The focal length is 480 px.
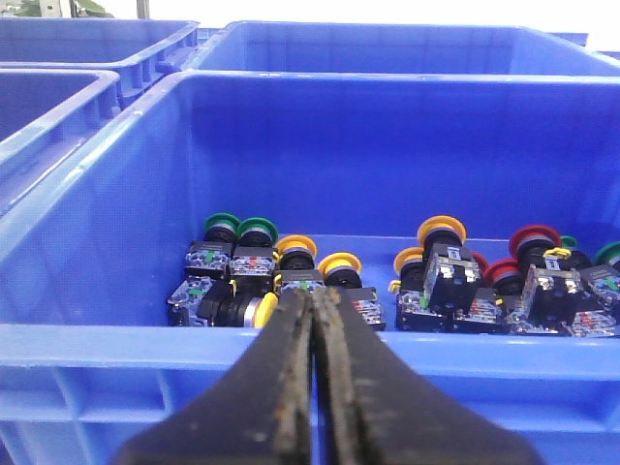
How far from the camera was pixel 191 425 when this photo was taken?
0.201 ft

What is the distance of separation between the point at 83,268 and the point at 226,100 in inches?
8.43

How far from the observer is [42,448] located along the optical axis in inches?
6.44

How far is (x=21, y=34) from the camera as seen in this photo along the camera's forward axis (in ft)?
2.181

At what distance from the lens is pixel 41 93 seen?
399 mm

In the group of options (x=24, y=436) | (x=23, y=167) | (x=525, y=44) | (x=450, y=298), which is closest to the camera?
(x=24, y=436)

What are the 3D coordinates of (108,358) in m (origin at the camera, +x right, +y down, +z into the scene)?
(-0.054, 0.039, 0.130)

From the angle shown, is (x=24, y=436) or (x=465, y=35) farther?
(x=465, y=35)

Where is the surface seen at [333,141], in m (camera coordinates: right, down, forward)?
(0.020, -0.062, 0.416)

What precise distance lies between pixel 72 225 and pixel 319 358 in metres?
0.159

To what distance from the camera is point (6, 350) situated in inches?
5.16

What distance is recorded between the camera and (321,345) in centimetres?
10.1

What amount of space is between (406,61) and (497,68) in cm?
12.8

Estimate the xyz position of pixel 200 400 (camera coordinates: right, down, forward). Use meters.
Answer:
(-0.016, 0.027, 0.069)

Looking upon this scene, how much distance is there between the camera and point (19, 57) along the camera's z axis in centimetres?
67.6

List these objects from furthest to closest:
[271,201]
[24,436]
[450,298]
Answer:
[271,201] → [450,298] → [24,436]

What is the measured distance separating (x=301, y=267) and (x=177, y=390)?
23.9 cm

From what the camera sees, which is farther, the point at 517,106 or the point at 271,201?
the point at 271,201

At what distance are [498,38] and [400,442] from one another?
2.315ft

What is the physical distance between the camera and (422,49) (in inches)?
26.29

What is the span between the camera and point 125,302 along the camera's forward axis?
276 mm

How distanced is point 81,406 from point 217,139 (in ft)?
0.976

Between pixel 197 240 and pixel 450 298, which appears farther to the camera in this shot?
pixel 197 240
